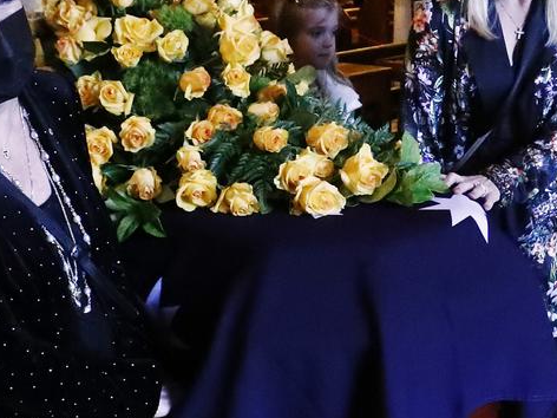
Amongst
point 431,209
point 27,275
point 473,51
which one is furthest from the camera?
point 473,51

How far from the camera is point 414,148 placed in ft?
6.54

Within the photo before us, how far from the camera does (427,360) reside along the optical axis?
5.93 ft

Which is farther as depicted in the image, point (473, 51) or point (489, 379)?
point (473, 51)

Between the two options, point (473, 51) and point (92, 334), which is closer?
point (92, 334)

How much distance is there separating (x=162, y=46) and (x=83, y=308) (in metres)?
0.56

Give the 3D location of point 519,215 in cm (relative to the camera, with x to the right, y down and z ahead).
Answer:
(53, 2, 239)

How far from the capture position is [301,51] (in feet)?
10.5

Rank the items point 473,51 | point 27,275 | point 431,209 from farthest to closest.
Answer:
point 473,51, point 431,209, point 27,275

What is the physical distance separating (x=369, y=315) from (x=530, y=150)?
767 mm

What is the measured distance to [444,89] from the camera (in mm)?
2502

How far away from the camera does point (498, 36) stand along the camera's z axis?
2423mm

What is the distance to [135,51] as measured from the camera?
1989 mm

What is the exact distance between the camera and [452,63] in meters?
2.46

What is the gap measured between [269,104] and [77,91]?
368mm

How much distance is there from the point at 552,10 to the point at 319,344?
1037 mm

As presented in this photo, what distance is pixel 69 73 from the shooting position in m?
2.09

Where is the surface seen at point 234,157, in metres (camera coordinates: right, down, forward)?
(-0.08, -0.09, 2.00)

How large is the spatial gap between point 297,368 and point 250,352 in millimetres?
91

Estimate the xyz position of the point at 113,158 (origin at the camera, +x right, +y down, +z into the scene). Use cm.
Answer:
(-31, -9, 203)

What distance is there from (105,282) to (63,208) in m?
0.14

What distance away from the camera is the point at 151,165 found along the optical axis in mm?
2033
